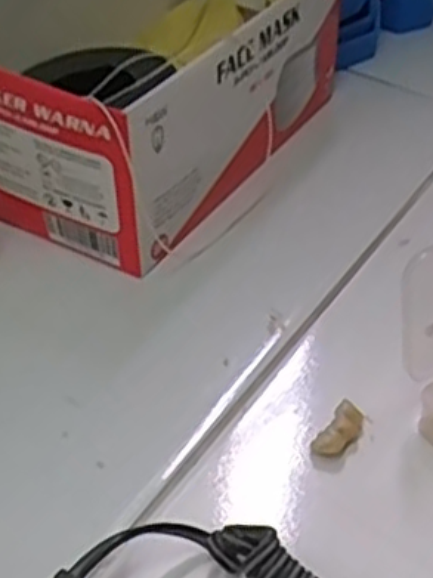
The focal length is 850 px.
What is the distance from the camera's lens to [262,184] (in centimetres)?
45.8

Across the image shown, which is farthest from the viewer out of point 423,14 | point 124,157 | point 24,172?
point 423,14

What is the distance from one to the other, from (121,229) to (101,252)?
25 mm

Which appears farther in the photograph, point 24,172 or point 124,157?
point 24,172

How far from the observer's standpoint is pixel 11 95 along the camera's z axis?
1.198 ft

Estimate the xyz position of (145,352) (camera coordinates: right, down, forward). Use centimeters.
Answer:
(-3.0, 2.7, 36.7)

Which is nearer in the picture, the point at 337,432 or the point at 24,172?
the point at 337,432

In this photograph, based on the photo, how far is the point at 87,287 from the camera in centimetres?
38.8

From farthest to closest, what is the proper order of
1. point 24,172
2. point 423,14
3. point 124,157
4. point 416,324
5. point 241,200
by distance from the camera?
point 423,14 > point 241,200 > point 24,172 > point 124,157 > point 416,324

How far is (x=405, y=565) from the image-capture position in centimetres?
28.4

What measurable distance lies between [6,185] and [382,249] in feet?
0.586

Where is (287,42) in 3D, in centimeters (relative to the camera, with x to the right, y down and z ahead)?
(3.5, -12.1, 42.7)

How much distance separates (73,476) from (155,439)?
0.111 feet

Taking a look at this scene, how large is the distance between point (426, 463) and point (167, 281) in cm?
14.6

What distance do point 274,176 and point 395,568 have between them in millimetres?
240

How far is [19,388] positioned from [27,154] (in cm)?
10.3

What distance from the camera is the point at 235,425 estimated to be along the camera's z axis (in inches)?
13.07

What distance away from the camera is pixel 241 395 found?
343mm

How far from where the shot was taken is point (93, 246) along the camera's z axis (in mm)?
397

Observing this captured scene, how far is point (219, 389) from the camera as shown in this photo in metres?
0.348

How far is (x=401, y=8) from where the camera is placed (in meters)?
0.569

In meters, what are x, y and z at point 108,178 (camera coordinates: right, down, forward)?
(-0.044, -0.046, 0.363)
